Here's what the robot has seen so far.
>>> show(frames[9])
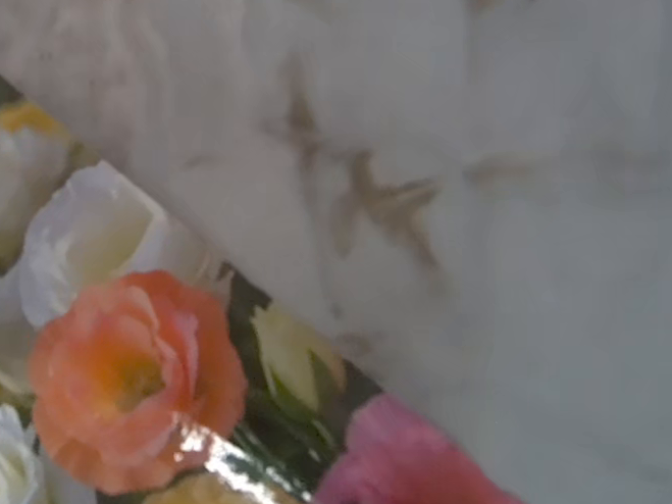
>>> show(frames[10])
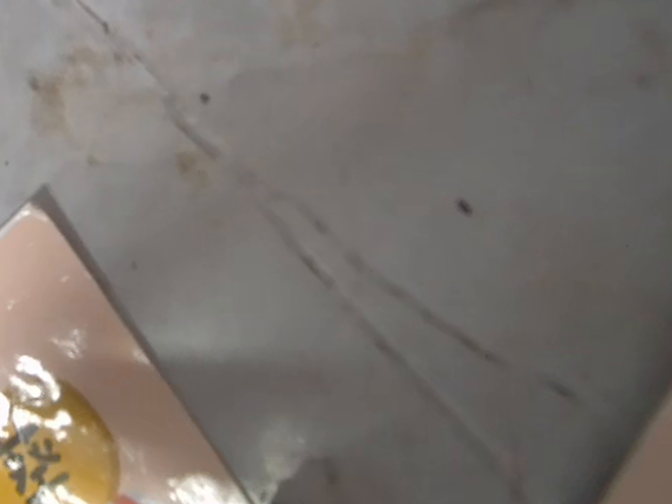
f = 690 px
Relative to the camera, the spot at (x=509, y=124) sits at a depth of 0.085 meters.
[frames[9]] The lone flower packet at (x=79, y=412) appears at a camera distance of 0.100 meters.
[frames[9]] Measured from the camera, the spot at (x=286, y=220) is 0.104 meters away.
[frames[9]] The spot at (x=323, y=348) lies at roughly 0.107 meters from the camera.
